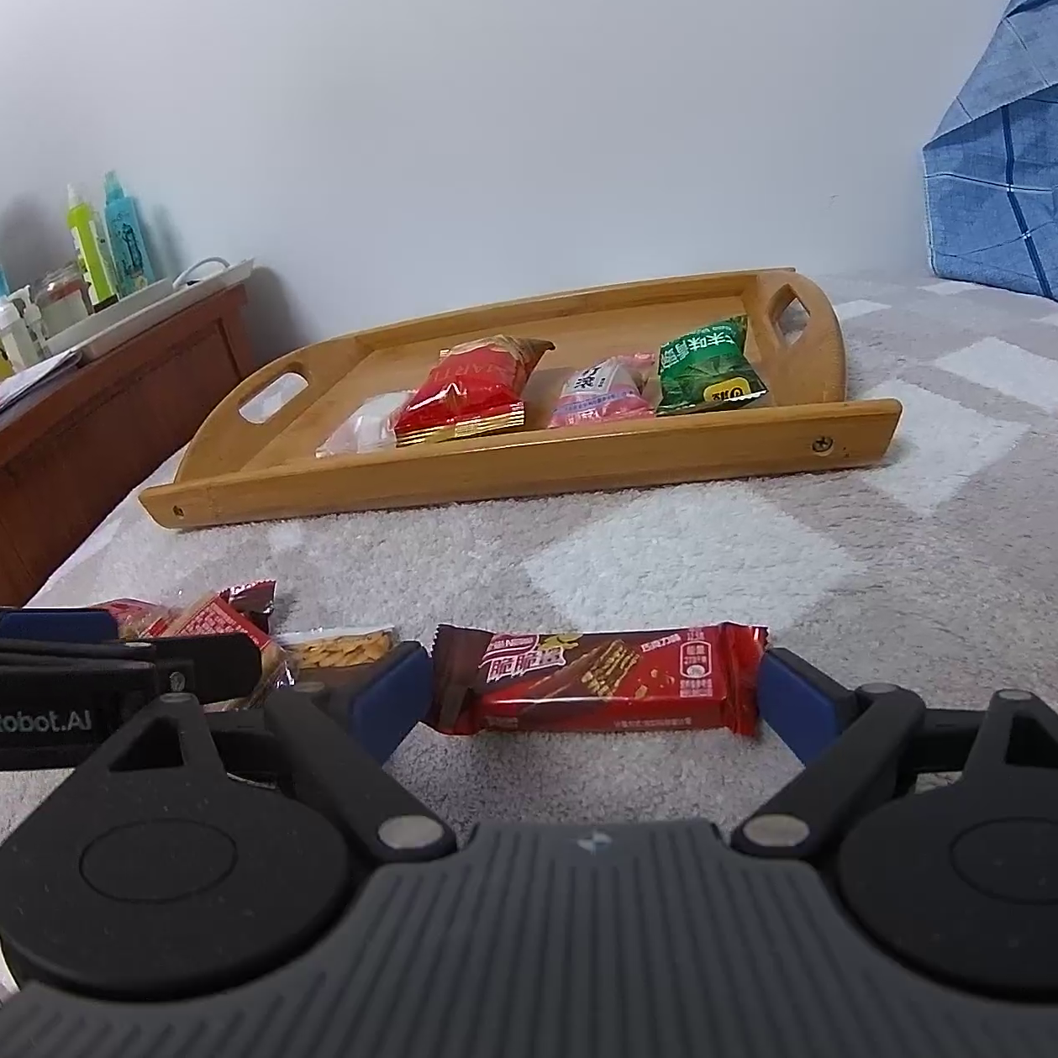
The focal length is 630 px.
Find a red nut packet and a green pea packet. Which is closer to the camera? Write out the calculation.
Red nut packet: at (694, 676), depth ≈ 14.7 cm
Green pea packet: at (703, 365), depth ≈ 25.9 cm
Compare the depths: 14.7 < 25.9
Closer to the camera: red nut packet
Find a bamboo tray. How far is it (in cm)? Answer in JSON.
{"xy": [708, 449], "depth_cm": 23.3}
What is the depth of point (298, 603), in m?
0.228
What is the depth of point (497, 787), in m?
0.152
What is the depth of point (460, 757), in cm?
15.5
